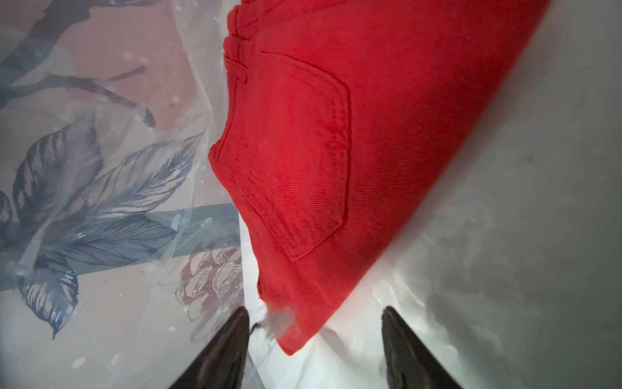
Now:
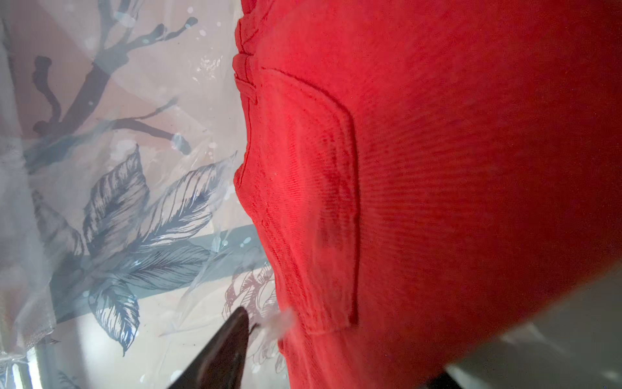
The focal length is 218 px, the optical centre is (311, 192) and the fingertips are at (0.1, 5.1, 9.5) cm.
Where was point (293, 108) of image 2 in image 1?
[297, 83]
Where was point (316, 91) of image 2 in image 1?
[321, 72]
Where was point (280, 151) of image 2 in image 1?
[273, 121]
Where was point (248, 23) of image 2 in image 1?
[247, 12]
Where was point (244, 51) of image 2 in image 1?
[237, 34]
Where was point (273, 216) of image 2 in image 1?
[256, 181]
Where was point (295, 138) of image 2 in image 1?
[295, 107]
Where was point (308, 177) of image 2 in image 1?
[308, 133]
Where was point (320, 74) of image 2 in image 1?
[326, 61]
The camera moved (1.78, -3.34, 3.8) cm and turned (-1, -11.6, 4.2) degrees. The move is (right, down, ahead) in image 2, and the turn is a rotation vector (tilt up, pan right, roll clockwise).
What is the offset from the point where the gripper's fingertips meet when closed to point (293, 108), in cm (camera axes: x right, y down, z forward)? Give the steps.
Match in image 1: (297, 83)
Lens distortion: small, but non-square pixels can throw off triangulation
Estimated depth ≈ 11.4 cm
Right of the camera ≈ -1.0 cm
Down from the camera ≈ -4.1 cm
From the fingertips = (right, down, depth) − fingertips = (-1.0, -4.1, 11.4) − (0.1, 5.1, 9.5) = (-1.1, -9.2, 1.9) cm
Between the fingers? no
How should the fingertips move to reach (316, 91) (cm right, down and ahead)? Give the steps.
Match in image 1: (321, 72)
Lens distortion: small, but non-square pixels can throw off triangulation
Estimated depth ≈ 9.4 cm
Right of the camera ≈ 0.2 cm
Down from the camera ≈ -4.1 cm
From the fingertips = (right, down, depth) − fingertips = (0.2, -4.1, 9.4) − (0.1, 5.1, 9.5) = (0.1, -9.2, -0.1) cm
Between the fingers? no
